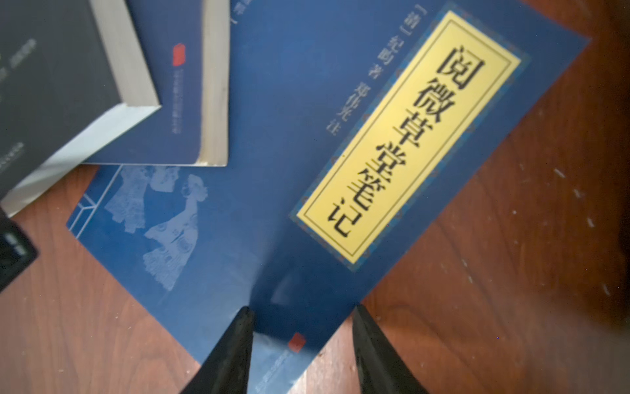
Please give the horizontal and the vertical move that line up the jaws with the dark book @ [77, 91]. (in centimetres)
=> left by 8.3, up by 8.4
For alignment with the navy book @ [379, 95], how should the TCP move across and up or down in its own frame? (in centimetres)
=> right by 2.8, up by 8.2
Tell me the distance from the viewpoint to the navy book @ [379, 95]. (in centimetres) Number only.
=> 8.9
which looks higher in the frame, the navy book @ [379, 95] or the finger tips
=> the navy book @ [379, 95]
